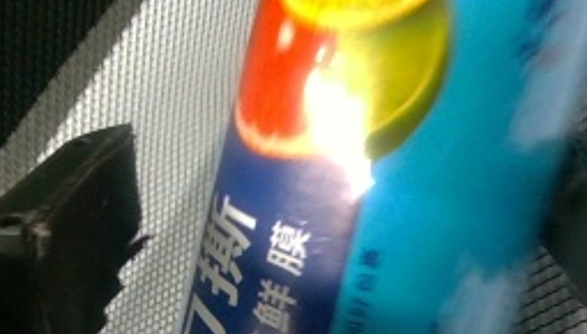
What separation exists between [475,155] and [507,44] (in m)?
0.017

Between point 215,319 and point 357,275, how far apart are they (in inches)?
0.86

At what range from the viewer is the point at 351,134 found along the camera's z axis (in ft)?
0.241

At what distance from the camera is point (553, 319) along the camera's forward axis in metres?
0.151

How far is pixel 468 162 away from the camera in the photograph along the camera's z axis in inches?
2.93

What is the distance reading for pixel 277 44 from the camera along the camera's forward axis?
77 millimetres

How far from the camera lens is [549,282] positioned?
0.501 feet

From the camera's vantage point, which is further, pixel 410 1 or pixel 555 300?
pixel 555 300

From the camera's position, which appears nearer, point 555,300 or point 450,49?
point 450,49

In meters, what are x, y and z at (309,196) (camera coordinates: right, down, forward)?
(0.002, 0.004, 0.076)

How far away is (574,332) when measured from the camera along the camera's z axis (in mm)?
148

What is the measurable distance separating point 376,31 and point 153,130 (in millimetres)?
188

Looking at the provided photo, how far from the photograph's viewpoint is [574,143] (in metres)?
0.083

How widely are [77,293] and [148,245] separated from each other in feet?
0.520

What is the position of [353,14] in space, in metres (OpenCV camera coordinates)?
(0.009, -0.022, 0.072)

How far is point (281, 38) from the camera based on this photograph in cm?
7.6

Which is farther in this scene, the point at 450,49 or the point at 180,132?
the point at 180,132

